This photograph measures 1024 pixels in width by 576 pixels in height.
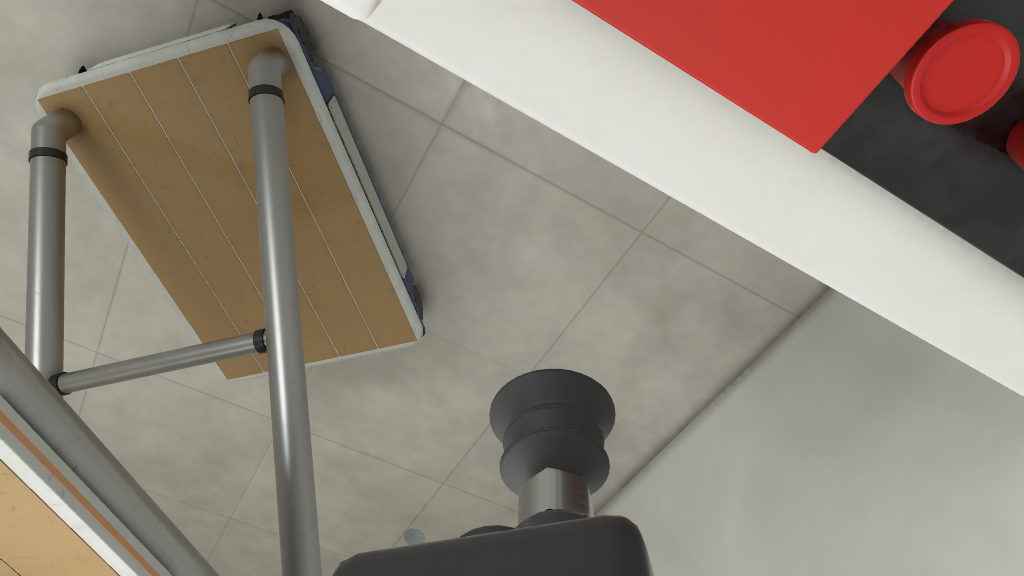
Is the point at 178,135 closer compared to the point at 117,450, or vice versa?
the point at 178,135

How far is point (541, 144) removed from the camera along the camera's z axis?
4.558ft

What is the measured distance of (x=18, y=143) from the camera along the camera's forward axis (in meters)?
1.407

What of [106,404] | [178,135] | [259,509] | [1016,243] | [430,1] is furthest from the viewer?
[259,509]

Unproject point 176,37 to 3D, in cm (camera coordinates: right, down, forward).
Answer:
(-64.1, -47.9, 127.9)

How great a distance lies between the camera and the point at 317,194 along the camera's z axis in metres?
1.306

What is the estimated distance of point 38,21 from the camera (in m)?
1.266

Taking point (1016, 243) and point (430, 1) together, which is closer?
point (430, 1)

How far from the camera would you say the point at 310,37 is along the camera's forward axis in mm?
1275

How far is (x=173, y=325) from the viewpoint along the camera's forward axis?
5.503ft

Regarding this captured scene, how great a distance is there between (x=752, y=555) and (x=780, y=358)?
18.32 inches

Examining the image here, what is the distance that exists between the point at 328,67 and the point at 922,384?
1.280 m

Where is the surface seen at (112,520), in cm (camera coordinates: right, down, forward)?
(-35.2, 20.5, 59.0)

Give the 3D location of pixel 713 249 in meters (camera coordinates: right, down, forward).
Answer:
(0.460, -0.088, 1.526)

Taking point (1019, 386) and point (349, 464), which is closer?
point (1019, 386)

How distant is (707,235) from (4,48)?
1.479 meters

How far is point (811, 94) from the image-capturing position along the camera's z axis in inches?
14.58

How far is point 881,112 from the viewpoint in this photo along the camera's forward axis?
1.467 feet

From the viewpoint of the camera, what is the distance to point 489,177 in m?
1.434

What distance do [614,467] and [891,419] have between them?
2.764 feet

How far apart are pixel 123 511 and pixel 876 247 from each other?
0.691 meters

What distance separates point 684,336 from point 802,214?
3.880ft

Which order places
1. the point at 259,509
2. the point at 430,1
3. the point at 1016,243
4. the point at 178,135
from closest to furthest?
the point at 430,1
the point at 1016,243
the point at 178,135
the point at 259,509
